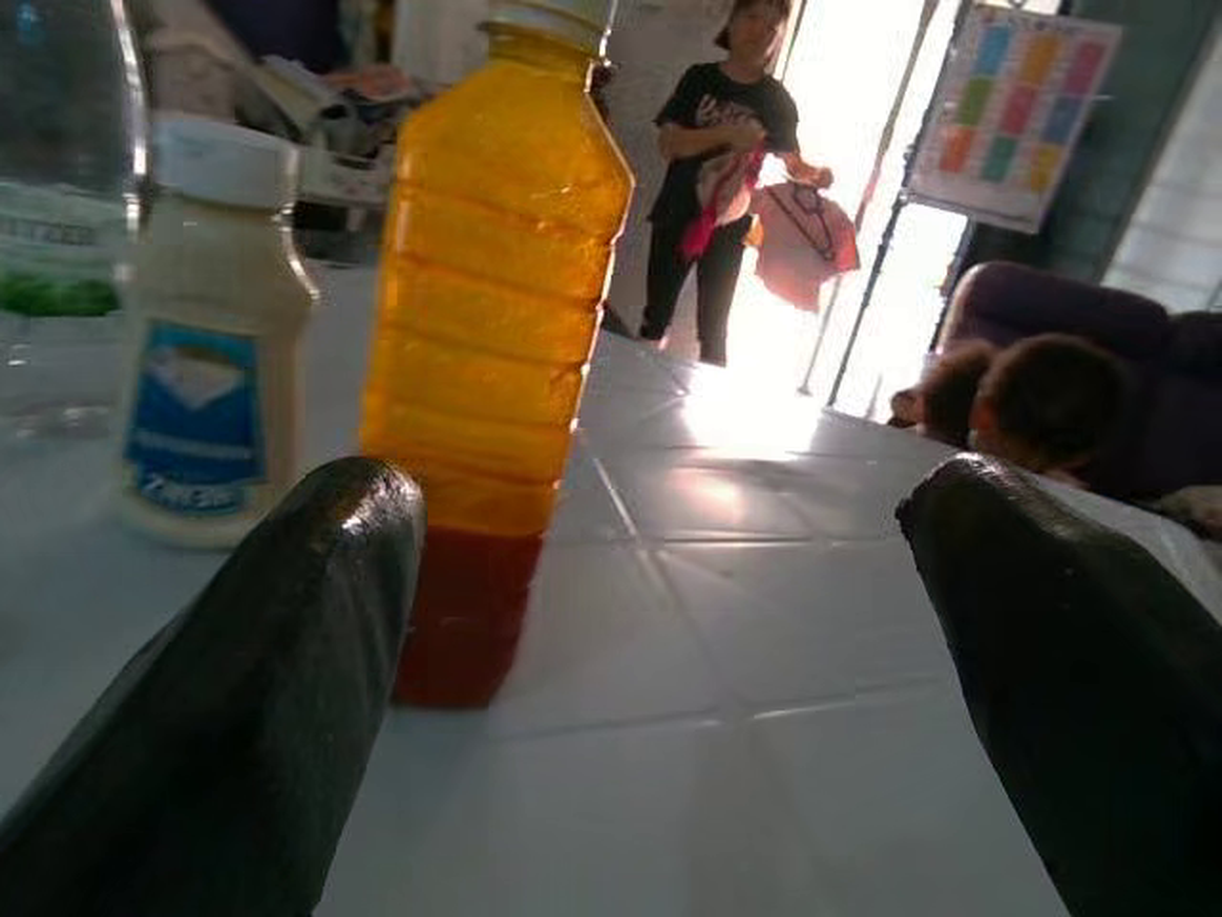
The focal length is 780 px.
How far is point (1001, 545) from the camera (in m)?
0.082
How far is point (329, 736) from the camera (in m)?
0.070
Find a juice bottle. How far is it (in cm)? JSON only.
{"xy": [487, 344], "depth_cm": 19.3}
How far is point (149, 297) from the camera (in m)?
0.241
